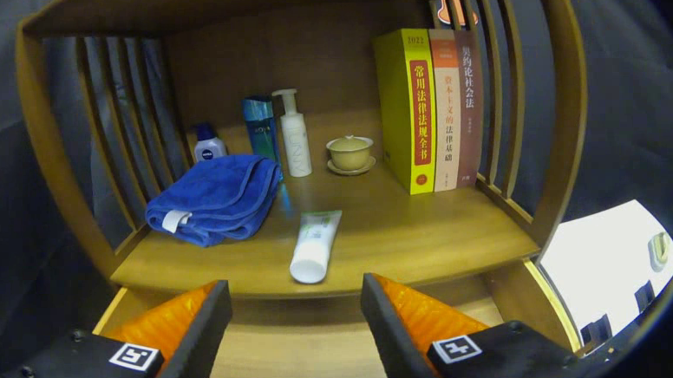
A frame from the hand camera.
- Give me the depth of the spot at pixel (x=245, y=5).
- Around 343mm
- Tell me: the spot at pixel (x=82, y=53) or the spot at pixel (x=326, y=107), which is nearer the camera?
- The spot at pixel (x=82, y=53)
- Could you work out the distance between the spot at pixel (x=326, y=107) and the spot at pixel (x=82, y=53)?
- Around 443mm
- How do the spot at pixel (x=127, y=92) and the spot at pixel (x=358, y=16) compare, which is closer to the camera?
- The spot at pixel (x=127, y=92)
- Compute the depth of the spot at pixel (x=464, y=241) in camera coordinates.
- Around 295mm
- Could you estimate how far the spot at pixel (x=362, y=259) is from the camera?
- Around 290mm
